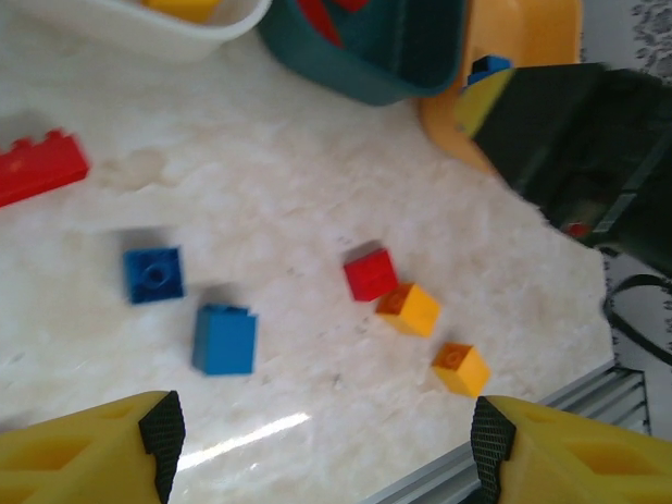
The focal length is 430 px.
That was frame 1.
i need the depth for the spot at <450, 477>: about 16.2 inches
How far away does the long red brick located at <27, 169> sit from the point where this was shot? about 8.2 inches
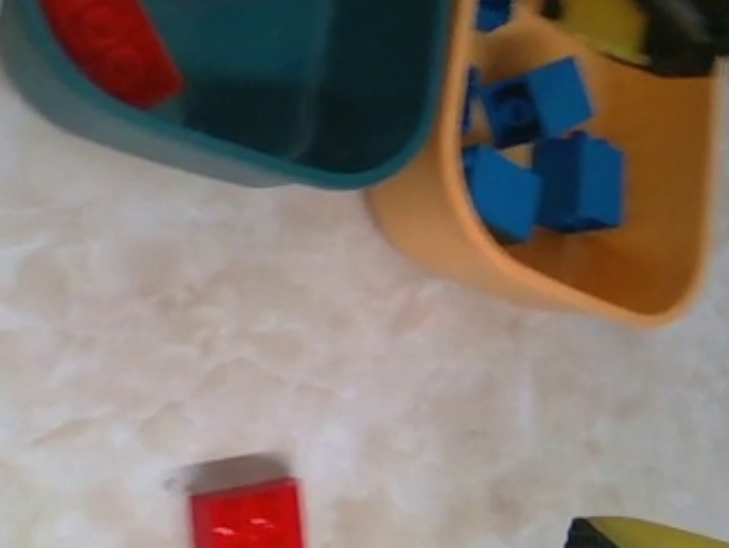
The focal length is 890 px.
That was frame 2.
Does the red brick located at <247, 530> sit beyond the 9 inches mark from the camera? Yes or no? yes
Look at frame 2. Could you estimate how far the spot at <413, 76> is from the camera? about 13.5 inches
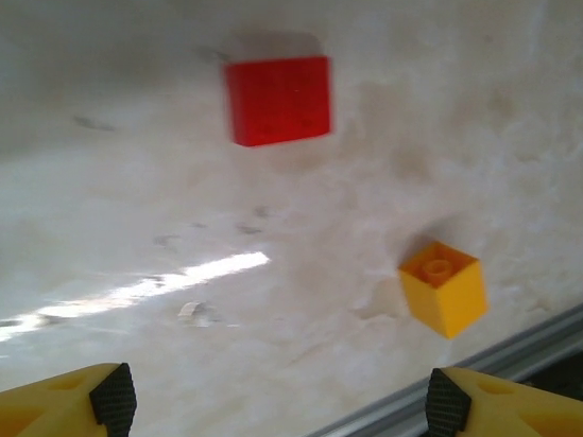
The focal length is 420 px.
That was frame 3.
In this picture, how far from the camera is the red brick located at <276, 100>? about 6.4 inches
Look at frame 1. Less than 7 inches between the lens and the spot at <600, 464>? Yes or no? yes
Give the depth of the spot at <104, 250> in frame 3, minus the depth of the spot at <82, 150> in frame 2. -5.9 inches
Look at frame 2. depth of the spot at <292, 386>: about 14.4 inches
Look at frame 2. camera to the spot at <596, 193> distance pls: about 17.3 inches
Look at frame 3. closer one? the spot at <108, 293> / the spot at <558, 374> the spot at <108, 293>
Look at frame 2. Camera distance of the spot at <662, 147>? about 18.3 inches
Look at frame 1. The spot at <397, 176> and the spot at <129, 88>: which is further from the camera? the spot at <397, 176>
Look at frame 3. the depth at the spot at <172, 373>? about 7.7 inches
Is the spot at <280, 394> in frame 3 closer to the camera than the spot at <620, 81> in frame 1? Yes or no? no
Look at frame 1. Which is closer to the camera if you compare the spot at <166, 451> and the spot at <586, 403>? the spot at <166, 451>
